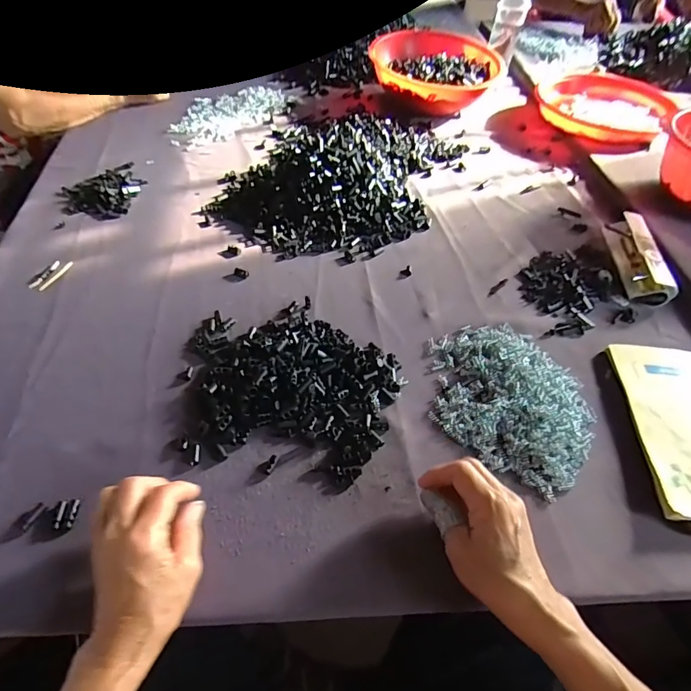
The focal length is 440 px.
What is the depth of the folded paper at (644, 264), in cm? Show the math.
Edge pixels: (623, 212), (668, 301)
Physical span ~ 12.9 cm
Span in pixels = sqrt((668 - 623)**2 + (301 - 212)**2) = 100 px
Depth = focal length * physical span / span in pixels = 440 * 12.9 / 100 = 56.8 cm
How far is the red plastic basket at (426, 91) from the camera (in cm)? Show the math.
Edge pixels: (373, 69), (505, 69)
Physical span ~ 26.5 cm
Span in pixels = 505 - 373 = 132 px
Depth = focal length * physical span / span in pixels = 440 * 26.5 / 132 = 88.3 cm
